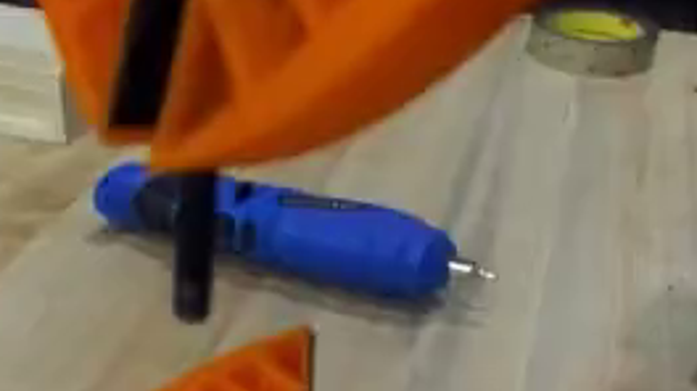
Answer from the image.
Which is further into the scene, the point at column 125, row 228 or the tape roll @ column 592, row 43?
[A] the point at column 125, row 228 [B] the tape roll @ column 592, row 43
[B] the tape roll @ column 592, row 43
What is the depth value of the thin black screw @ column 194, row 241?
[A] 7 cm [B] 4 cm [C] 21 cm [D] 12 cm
[D] 12 cm
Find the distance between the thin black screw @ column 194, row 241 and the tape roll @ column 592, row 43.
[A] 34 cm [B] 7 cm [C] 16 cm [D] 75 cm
[D] 75 cm
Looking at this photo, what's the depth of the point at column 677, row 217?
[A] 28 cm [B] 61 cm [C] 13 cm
[B] 61 cm
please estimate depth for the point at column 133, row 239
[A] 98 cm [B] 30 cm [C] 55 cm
[C] 55 cm
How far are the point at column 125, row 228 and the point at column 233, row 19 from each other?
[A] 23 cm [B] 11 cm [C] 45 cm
[C] 45 cm
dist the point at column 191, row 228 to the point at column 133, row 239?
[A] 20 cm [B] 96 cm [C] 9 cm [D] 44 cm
[D] 44 cm
